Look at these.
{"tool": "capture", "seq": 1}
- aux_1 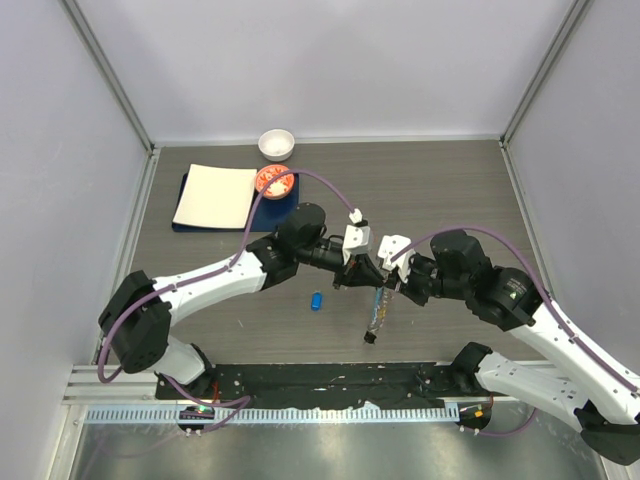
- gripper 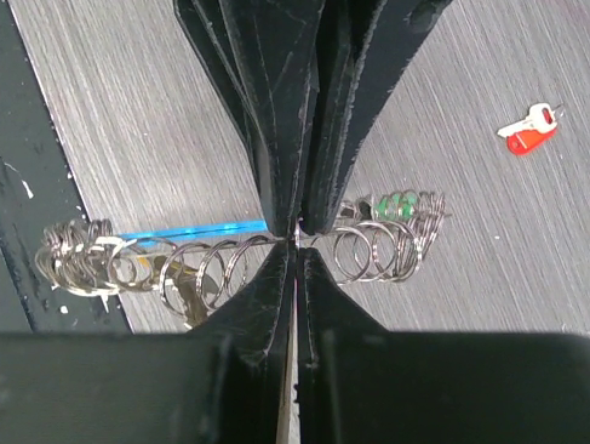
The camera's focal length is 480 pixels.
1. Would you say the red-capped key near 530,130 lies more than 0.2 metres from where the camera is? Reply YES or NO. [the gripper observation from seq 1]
YES
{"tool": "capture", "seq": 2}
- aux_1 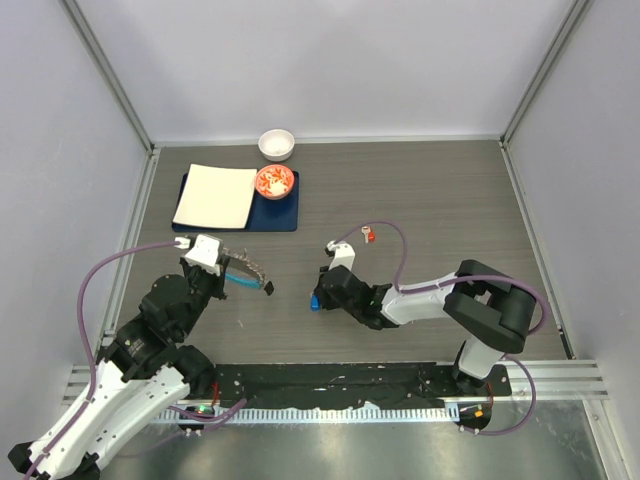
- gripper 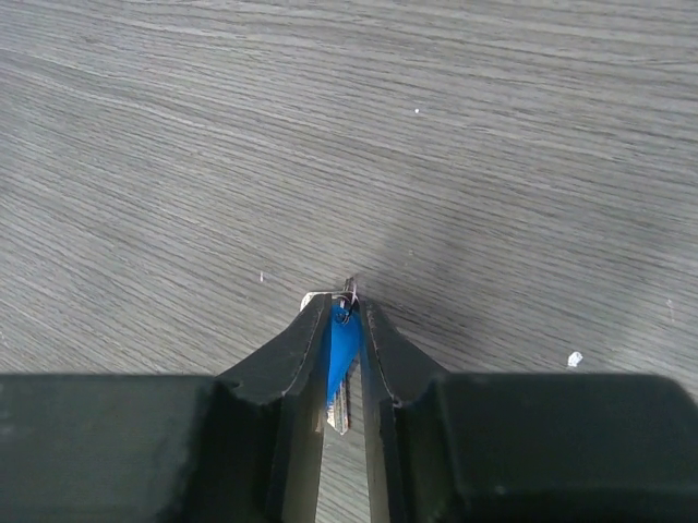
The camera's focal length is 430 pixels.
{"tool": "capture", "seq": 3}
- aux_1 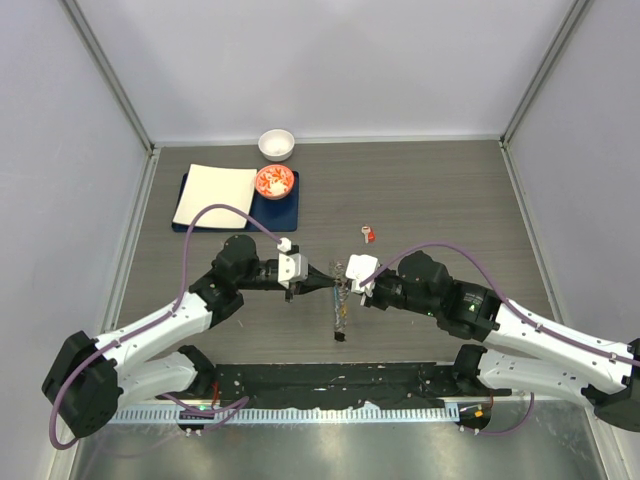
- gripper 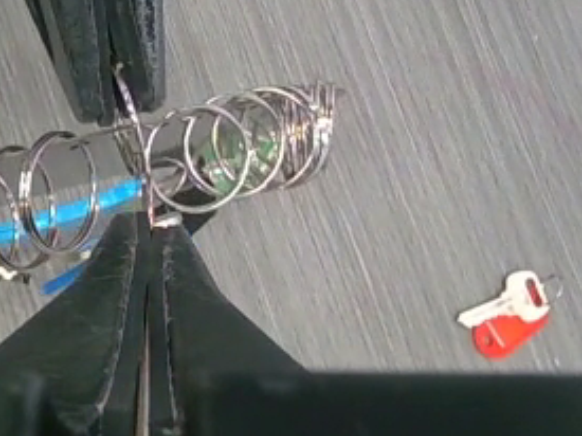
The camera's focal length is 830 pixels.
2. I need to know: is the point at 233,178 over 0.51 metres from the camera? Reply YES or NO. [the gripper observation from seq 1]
NO
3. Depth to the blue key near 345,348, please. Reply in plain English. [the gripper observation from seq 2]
It's about 0.146 metres away.
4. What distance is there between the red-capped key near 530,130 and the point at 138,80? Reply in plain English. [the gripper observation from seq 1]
Estimated: 0.311 metres.
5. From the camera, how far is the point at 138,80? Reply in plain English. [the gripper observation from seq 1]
The camera is 0.343 metres from the point at 138,80.
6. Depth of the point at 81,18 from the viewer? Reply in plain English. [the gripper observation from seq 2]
The camera is 0.203 metres from the point at 81,18.
